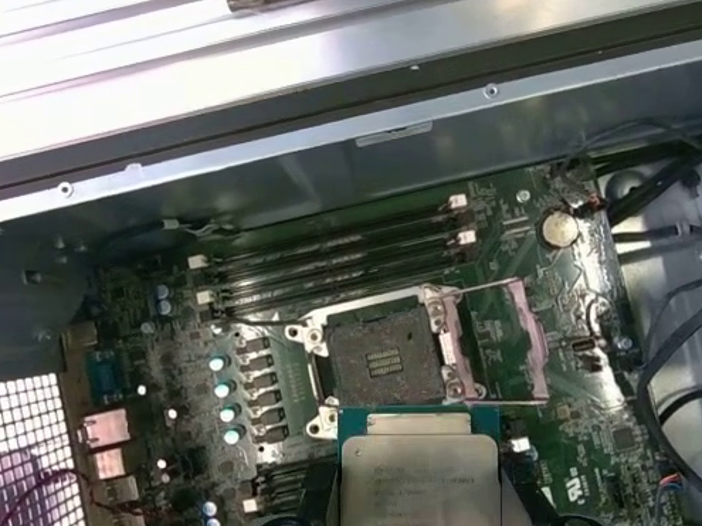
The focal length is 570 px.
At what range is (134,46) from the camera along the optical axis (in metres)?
0.371

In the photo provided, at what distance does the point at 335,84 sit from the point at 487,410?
110 mm

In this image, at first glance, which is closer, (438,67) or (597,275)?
(438,67)

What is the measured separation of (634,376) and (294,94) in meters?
0.248

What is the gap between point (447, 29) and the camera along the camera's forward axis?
35.6 centimetres

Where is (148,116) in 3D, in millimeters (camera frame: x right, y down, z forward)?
(-129, -93, 366)

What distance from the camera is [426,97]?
176mm

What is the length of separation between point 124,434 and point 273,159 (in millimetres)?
192

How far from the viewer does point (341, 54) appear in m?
0.361

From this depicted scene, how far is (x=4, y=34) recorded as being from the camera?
37.6cm

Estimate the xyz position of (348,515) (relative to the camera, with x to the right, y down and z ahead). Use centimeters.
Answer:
(-0.1, 6.9, 15.2)

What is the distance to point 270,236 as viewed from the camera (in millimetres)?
328

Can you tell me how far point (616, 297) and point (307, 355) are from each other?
178 mm

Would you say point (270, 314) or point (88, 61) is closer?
point (270, 314)

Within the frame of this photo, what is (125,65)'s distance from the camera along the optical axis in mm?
370

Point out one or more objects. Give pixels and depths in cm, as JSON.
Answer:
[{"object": "cpu cover", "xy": [532, 345], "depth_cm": 31.1}]

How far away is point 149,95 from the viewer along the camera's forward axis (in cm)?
36.7

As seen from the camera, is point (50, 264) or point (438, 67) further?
point (50, 264)
